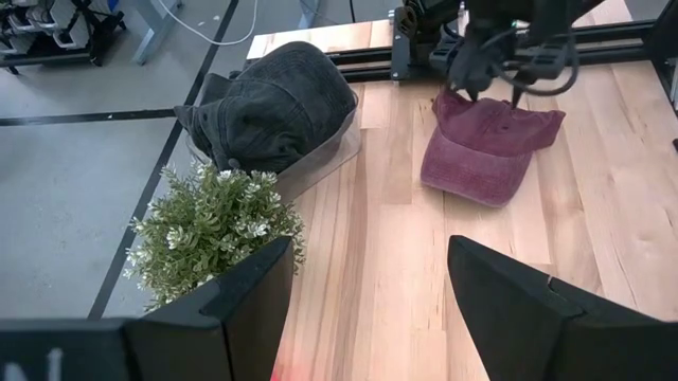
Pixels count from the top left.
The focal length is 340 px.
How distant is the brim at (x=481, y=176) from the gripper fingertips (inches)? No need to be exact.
16 in
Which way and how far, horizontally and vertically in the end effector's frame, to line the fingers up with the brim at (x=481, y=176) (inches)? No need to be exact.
right: 7 in, down: 3 in
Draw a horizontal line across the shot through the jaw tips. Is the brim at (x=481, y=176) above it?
yes
